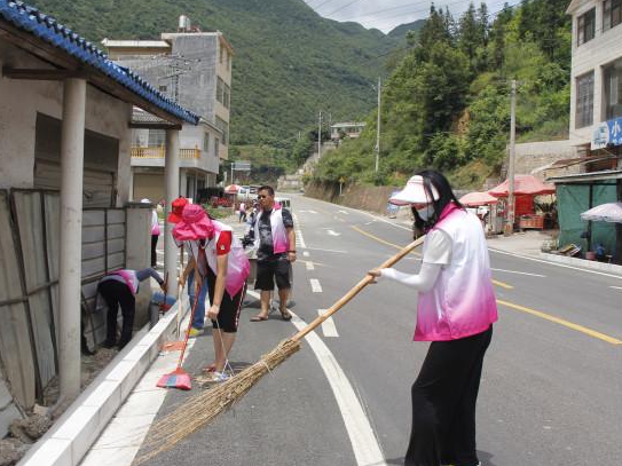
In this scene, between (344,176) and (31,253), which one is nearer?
(31,253)

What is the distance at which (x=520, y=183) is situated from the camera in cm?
3054

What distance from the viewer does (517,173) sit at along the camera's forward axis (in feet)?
121

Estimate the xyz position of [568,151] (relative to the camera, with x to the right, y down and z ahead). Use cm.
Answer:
(1447, -457, 3467)

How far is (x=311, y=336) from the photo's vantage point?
779 cm

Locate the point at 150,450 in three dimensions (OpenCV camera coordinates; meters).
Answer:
(-1.08, 1.46, 4.17)

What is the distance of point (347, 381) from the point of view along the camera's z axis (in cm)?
584

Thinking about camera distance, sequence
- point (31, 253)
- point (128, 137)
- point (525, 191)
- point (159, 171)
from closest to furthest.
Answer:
point (31, 253) → point (128, 137) → point (525, 191) → point (159, 171)

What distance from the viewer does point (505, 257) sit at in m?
22.0

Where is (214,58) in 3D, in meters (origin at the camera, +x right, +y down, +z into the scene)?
(-7.15, -12.95, 46.03)

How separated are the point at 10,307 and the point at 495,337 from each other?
18.4 ft

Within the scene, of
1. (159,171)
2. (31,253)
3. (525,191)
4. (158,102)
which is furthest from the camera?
(159,171)

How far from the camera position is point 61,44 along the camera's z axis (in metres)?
4.78

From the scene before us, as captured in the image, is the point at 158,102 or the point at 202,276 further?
the point at 158,102

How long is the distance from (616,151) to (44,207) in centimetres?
2682

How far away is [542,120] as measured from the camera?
1678 inches

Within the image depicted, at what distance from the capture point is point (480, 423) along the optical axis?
15.8ft

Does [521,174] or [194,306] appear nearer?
[194,306]

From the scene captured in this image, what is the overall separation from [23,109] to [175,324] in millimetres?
3303

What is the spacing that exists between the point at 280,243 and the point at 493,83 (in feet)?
148

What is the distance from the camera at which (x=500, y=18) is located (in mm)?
60606

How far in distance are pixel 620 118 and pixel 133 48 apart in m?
35.4

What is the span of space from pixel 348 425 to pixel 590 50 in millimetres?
29880
